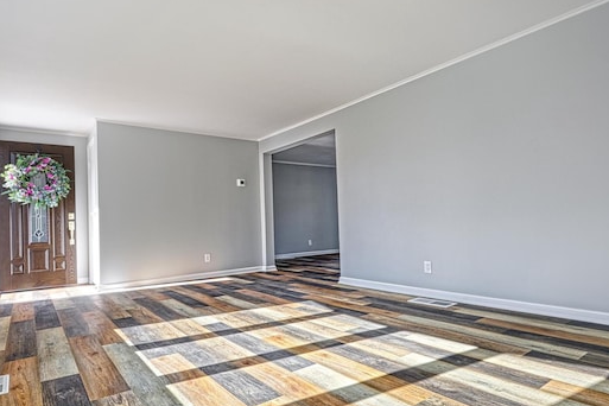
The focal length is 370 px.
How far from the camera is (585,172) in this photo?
9.34ft

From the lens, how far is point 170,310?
11.5 feet

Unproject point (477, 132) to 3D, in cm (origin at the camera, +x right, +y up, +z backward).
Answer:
(156, 63, -348)

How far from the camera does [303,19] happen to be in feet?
8.97

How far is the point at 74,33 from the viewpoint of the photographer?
2727 mm

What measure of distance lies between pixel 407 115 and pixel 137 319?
3.36m

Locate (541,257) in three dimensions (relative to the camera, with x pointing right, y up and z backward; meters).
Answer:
(1.88, -0.44, -3.05)

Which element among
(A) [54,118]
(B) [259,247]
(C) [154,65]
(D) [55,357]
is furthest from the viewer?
(B) [259,247]

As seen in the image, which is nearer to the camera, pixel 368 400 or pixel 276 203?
pixel 368 400

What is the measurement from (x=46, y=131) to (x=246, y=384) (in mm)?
5291

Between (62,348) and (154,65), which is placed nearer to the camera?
(62,348)

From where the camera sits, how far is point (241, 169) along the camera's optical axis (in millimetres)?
6218

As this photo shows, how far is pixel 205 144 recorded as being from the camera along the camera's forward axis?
5840 millimetres

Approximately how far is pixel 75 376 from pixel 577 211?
354cm

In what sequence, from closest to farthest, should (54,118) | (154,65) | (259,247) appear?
1. (154,65)
2. (54,118)
3. (259,247)

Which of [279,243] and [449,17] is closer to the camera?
[449,17]

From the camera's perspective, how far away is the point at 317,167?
9.34 m

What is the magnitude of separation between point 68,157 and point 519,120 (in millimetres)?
5783

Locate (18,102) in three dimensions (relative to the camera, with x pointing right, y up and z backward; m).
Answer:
(-3.26, 1.14, -4.08)

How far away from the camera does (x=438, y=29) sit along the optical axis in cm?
301

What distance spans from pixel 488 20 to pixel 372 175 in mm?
1921

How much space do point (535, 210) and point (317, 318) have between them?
6.48 ft

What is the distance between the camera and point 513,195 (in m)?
3.23
